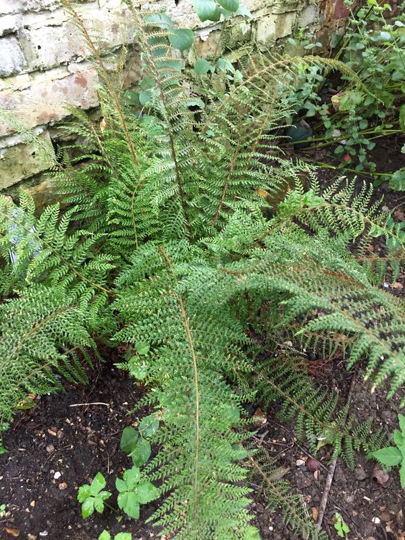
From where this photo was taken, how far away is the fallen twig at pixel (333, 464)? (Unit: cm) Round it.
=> roughly 91 cm
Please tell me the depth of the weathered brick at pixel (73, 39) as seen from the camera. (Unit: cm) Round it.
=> roughly 101 cm
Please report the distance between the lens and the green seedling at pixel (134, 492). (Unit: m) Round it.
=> roughly 0.80 m
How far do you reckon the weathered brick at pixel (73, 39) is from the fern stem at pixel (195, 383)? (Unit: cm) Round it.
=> roughly 67 cm
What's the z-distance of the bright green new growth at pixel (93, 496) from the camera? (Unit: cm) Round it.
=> roughly 82 cm
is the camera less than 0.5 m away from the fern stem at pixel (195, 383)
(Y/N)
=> N
